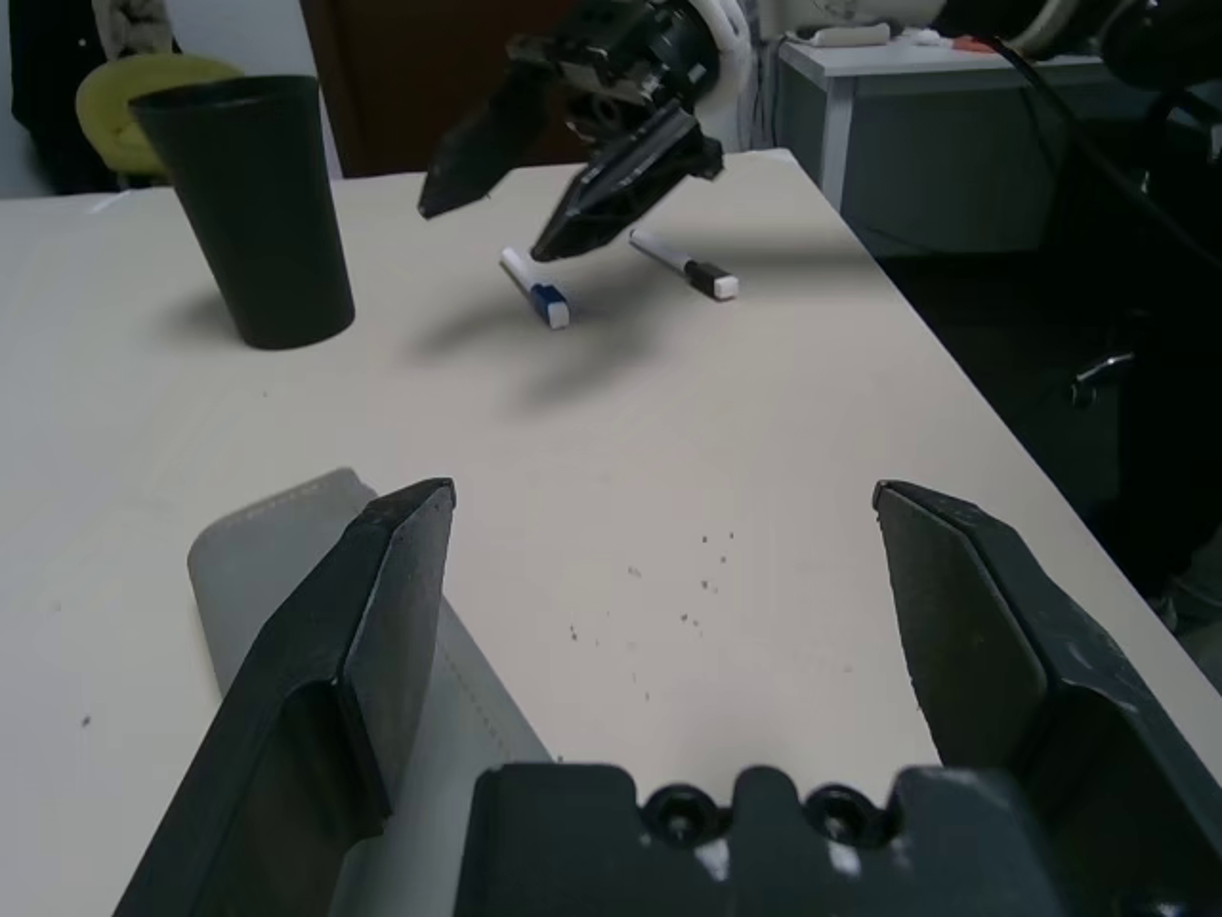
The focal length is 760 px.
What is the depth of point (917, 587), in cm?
11.0
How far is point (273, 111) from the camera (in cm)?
35.6
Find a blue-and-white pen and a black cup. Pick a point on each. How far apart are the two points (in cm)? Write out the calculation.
Blue-and-white pen: pixel (548, 304), depth: about 40.0 cm
Black cup: pixel (239, 142), depth: about 35.5 cm
Offset across the image: about 15.9 cm
Depth offset = 40.0 - 35.5 = 4.5 cm
Distance = sqrt(offset across the image^2 + depth offset^2) = sqrt(15.9^2 + 4.5^2) = 16.5 cm
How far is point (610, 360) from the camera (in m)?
0.371
